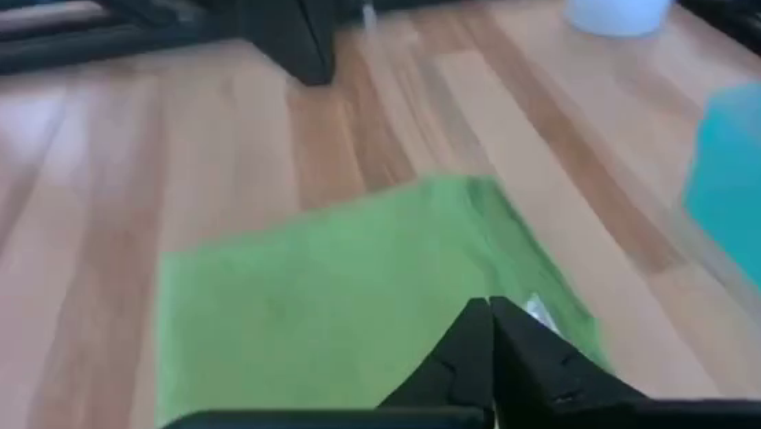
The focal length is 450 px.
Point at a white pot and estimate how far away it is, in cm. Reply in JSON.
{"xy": [606, 10], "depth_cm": 40.2}
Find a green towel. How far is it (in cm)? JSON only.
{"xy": [309, 308], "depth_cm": 23.8}
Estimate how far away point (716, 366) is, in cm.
21.0
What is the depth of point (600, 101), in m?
0.35
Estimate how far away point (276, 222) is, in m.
0.28
